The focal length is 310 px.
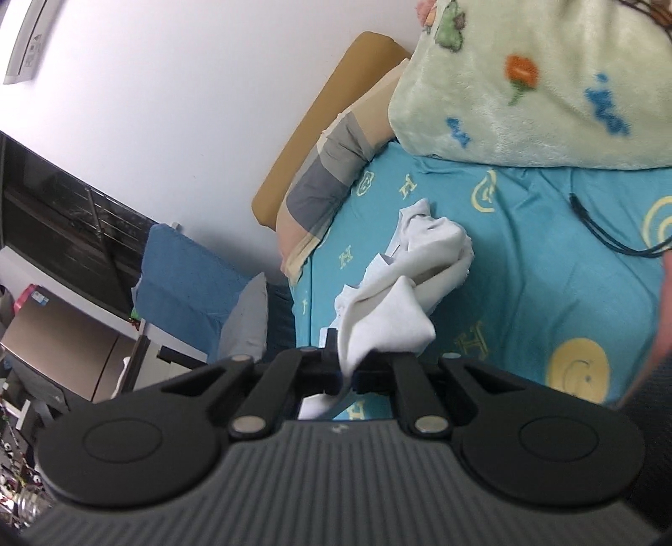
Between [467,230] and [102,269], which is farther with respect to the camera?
[102,269]

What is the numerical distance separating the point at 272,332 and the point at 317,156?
622 millimetres

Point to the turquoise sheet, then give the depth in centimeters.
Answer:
[546,261], 27.1 centimeters

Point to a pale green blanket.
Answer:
(524, 80)

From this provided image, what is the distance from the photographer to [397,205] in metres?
0.572

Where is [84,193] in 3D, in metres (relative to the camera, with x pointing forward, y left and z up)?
(1.176, 1.330, 0.353)

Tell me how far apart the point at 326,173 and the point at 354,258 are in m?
0.281

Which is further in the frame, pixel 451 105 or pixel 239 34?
pixel 239 34

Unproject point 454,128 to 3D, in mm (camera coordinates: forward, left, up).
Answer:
(390, -157, 186)

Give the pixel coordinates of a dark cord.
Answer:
(605,234)

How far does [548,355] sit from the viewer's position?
0.222 metres

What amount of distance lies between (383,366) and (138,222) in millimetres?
1575

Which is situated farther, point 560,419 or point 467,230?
point 467,230

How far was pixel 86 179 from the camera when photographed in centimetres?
108.2

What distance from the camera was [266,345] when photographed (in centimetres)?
96.7

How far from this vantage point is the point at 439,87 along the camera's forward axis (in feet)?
1.192

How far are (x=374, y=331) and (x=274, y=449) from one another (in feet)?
0.213

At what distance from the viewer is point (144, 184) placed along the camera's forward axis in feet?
3.778

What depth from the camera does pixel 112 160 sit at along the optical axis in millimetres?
1062

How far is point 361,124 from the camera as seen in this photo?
718 millimetres
